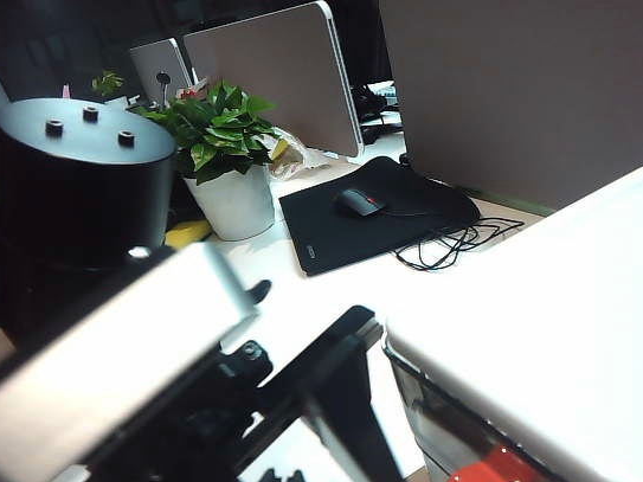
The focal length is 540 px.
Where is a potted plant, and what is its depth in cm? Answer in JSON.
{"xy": [217, 129], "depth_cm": 87.6}
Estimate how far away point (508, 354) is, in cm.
16.3
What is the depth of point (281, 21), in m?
1.240
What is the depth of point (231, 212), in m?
0.977
